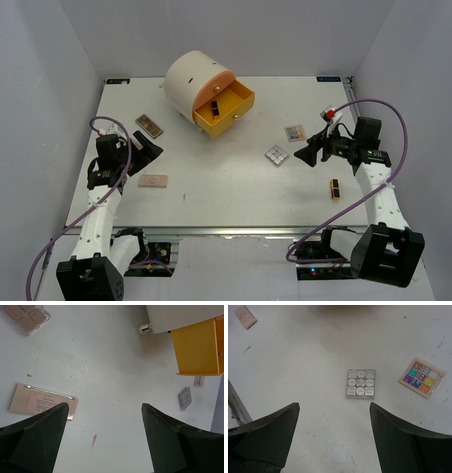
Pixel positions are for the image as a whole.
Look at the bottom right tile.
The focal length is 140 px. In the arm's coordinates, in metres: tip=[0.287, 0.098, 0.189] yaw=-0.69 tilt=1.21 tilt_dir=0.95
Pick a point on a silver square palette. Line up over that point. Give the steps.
Silver square palette: at (361, 384)
Where the gripper would land: (351, 421)
Offset right in the picture ~ 0.026 m
Offset up in the picture ~ 0.085 m
Picture right, in the arm's axes = (cos(yaw), sin(yaw)) = (cos(-0.69), sin(-0.69)) = (0.771, -0.637)
Picture up, in the arm's axes = (-sin(yaw), cos(yaw)) = (0.637, 0.771)
Move = offset right * picture right + offset up * picture up = 0.026 * (0.771, -0.637) + 0.085 * (0.637, 0.771) = (0.074, 0.049) m
New position = tip + move = (0.287, 0.098) + (0.074, 0.049) = (0.361, 0.147) m
Distance to move = sqrt(0.074**2 + 0.049**2) = 0.089 m
Already lined up (within 0.02 m)? 0.089 >= 0.02, so no
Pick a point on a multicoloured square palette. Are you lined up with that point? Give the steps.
Multicoloured square palette: at (422, 377)
Where the gripper would land: (351, 421)
Offset right in the picture ~ 0.161 m
Offset up in the picture ~ 0.093 m
Picture right, in the arm's axes = (cos(yaw), sin(yaw)) = (cos(-0.69), sin(-0.69)) = (0.771, -0.637)
Picture up, in the arm's axes = (-sin(yaw), cos(yaw)) = (0.637, 0.771)
Move = offset right * picture right + offset up * picture up = 0.161 * (0.771, -0.637) + 0.093 * (0.637, 0.771) = (0.183, -0.031) m
New position = tip + move = (0.287, 0.098) + (0.183, -0.031) = (0.470, 0.067) m
Distance to move = sqrt(0.183**2 + (-0.031)**2) = 0.186 m
Lined up (within 0.02 m)? 0.186 >= 0.02, so no
